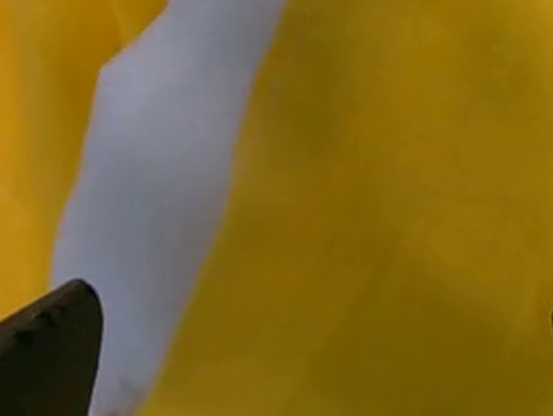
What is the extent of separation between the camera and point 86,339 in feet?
0.468

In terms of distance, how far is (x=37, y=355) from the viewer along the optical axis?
0.119 meters

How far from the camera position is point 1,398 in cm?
10.7

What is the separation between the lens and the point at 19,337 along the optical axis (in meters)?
0.115

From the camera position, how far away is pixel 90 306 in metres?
0.146
